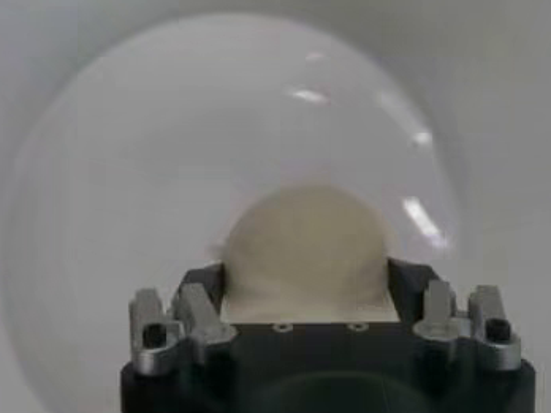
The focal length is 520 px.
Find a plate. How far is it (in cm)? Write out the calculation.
Position in the image: (92, 189)
Endpoints: (5, 293), (405, 100)
Size in the image = √((405 − 5)² + (293 − 100)²) = 444 px
Physical size ≈ 29.2 cm
Distance from the camera = focal length × physical size ÷ size in the image = 520 × 29.2 ÷ 444 = 34.2 cm
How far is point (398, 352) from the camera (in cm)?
14.9
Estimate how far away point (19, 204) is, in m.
0.316
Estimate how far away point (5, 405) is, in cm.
33.0
